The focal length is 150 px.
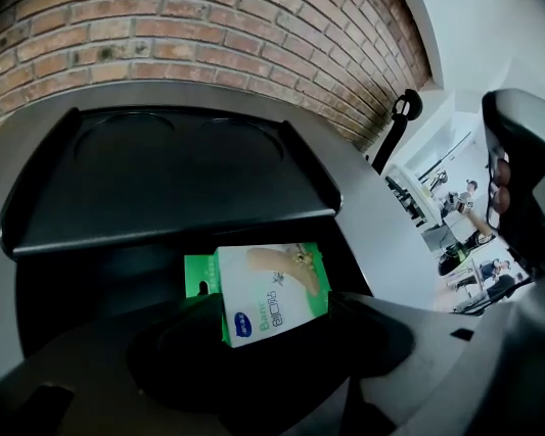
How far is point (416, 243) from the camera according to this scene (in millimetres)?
357

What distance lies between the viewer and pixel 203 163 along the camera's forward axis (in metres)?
0.105

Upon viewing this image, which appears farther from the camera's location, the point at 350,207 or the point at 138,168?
the point at 350,207

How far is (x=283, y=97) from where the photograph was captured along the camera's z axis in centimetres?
51.0

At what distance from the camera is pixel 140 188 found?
7.6 cm

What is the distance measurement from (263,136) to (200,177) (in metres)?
0.093

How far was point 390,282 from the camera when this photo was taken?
222 mm

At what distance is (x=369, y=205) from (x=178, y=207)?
0.382 metres

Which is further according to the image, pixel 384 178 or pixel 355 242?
pixel 384 178

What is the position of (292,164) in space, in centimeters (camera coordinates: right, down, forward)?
(2.0, -5.3, 14.9)

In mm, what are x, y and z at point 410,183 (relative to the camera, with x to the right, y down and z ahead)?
(1105, -282, 969)

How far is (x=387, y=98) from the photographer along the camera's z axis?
65.3cm

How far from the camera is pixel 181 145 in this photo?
10.4 centimetres

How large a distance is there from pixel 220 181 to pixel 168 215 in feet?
0.137

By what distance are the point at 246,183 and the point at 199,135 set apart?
2.53 inches

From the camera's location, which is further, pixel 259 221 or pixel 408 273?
pixel 408 273

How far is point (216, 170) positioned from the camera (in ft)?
0.349

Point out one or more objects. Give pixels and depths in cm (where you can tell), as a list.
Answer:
- raised lid (175, 179): 8.9 cm
- tilted small package (271, 301)
